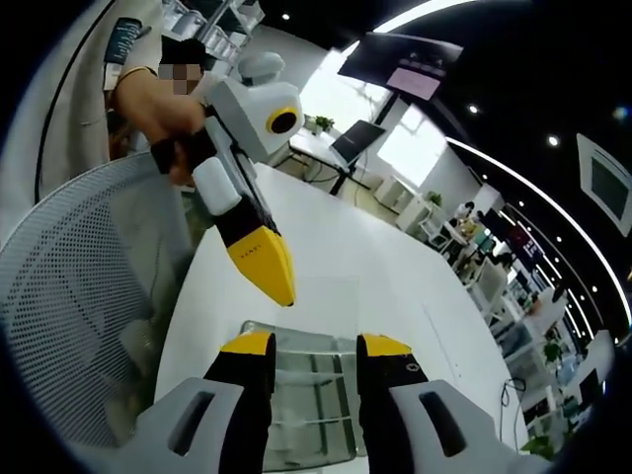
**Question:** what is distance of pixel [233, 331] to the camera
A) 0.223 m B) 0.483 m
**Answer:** A)

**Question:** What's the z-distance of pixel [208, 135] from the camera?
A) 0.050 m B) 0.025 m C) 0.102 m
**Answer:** C)

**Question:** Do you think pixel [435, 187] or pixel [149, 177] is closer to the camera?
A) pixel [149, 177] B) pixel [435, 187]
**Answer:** A)

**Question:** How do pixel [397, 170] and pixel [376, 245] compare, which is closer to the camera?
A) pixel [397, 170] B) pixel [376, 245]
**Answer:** B)

